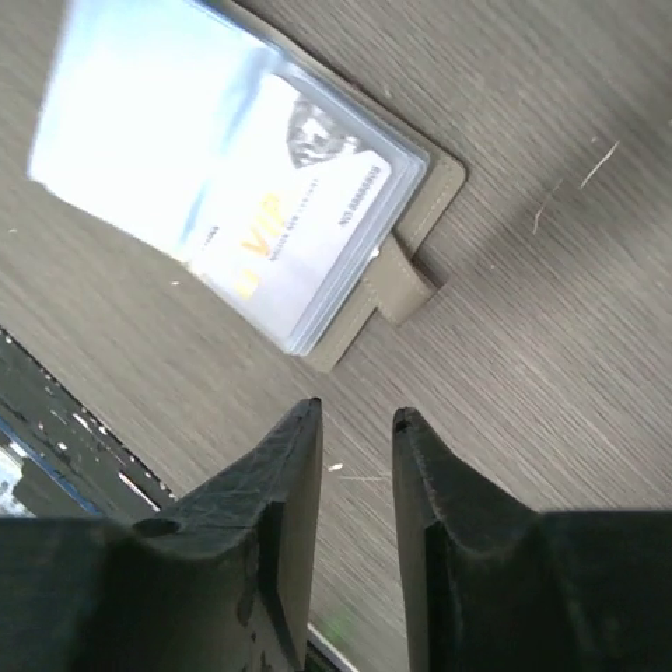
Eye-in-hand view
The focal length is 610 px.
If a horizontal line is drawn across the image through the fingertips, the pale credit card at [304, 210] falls above it.
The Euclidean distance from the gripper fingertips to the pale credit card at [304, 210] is 98mm.
